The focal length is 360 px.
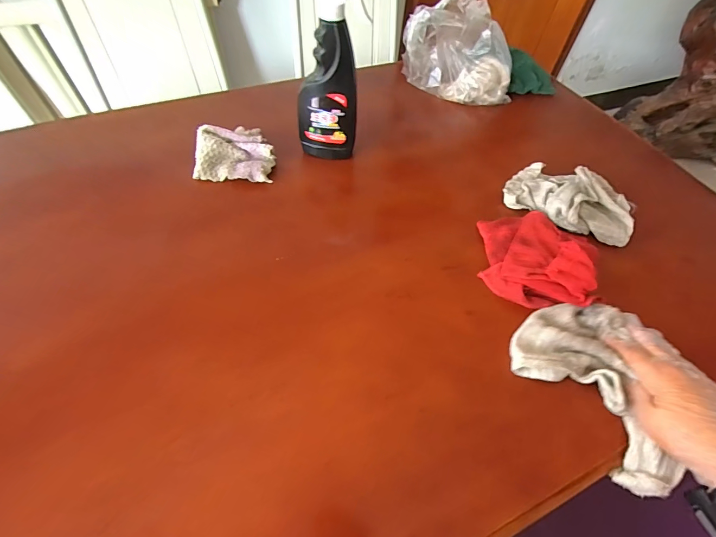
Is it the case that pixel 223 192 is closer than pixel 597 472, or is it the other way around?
pixel 597 472

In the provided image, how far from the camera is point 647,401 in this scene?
0.338 meters

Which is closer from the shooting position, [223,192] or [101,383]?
[101,383]

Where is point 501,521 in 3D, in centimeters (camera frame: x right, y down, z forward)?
(12.8, 22.5, 31.6)

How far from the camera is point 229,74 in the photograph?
1.118m

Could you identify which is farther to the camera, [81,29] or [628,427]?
[81,29]

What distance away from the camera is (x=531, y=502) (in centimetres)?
32.4

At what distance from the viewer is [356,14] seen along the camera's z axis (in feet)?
3.491

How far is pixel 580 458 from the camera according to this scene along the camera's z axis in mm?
346

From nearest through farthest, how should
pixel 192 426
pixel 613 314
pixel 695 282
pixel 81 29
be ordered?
1. pixel 192 426
2. pixel 613 314
3. pixel 695 282
4. pixel 81 29

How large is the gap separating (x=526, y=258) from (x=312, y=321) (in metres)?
0.279

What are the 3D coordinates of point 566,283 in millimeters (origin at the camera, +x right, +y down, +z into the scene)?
(245, 18, 419)

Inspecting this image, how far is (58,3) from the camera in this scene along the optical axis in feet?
2.865

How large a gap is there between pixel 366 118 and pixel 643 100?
180.5 centimetres

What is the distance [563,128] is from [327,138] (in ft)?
1.530

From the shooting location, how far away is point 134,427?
0.340m

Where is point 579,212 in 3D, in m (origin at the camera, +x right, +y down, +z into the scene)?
(0.308, -0.078, 0.494)

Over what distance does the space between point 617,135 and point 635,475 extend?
0.603 meters

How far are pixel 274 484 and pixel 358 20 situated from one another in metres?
1.222

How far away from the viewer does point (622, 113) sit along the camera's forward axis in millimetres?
1768

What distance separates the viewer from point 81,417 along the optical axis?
344 mm

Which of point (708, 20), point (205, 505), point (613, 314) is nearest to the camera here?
point (205, 505)

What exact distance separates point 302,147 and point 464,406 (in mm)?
456
